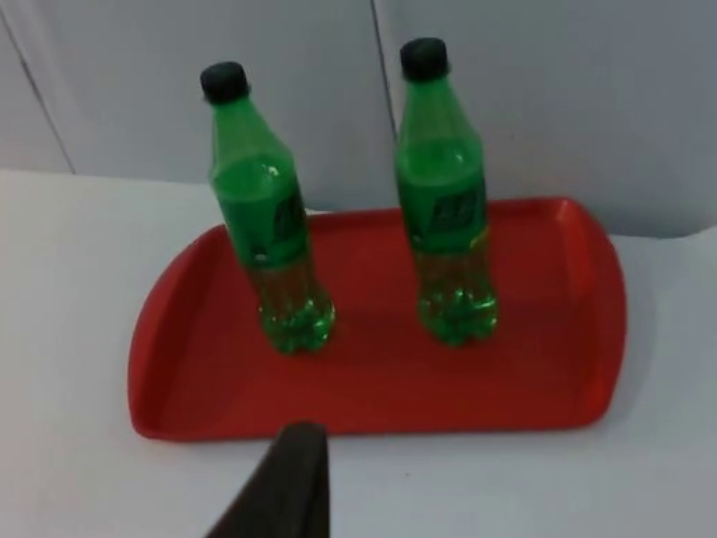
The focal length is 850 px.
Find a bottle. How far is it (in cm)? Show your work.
Location: (252, 179)
Opposite edges: (224, 218), (301, 197)
Size in pixels = sqrt((301 - 224)**2 + (218 - 197)**2) = 80 px
True size ~ 5.6 cm
Distance = focal length * true size / size in pixels = 850 * 5.6 / 80 = 59.5 cm
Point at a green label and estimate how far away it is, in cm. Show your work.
Location: (445, 215)
Opposite edges: (404, 218), (485, 209)
Size in pixels = sqrt((485 - 404)**2 + (218 - 209)**2) = 81 px
True size ~ 5.6 cm
Distance = focal length * true size / size in pixels = 850 * 5.6 / 81 = 58.8 cm
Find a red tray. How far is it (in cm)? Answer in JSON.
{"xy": [206, 376], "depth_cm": 67.5}
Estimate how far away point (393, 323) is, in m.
0.688
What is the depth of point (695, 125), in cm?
66.7
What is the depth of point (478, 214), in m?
0.583
